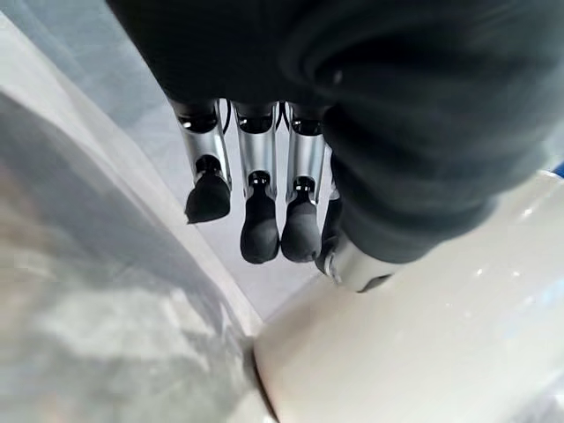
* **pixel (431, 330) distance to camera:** 4 inches
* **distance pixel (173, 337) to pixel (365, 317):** 4 inches
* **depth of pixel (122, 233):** 4 inches
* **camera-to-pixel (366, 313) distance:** 5 inches
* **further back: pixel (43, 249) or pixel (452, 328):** pixel (452, 328)
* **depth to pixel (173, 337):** 4 inches
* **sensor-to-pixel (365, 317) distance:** 5 inches
